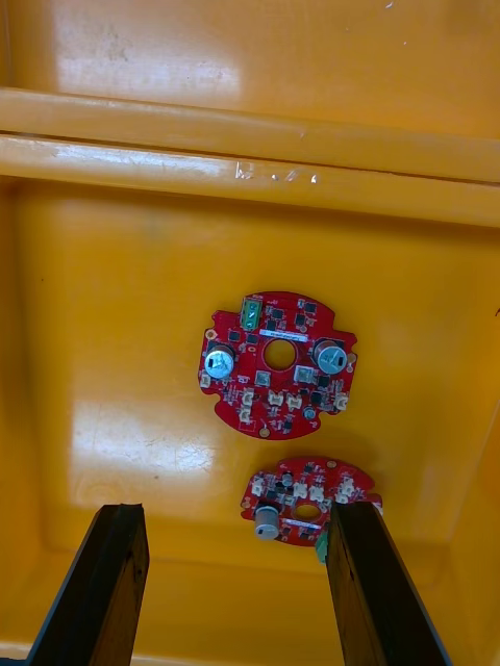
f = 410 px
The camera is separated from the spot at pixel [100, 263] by 23.7 cm.
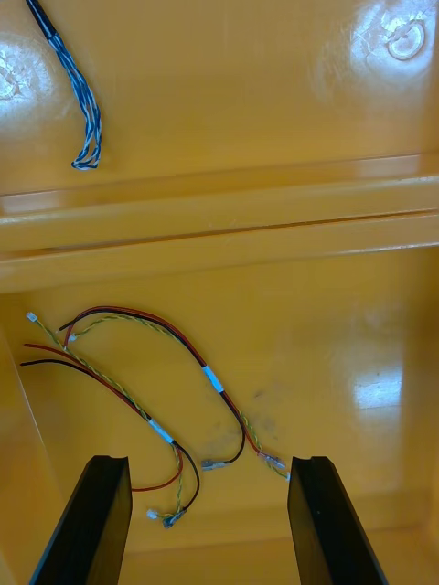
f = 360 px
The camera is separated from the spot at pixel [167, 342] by 23.7 cm.
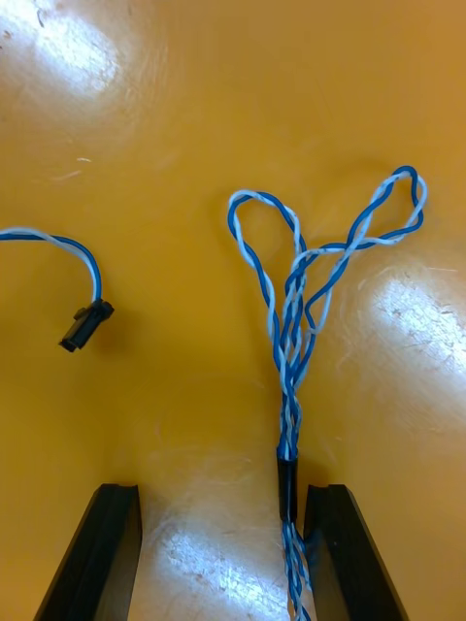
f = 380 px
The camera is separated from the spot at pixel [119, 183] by 8.4 cm.
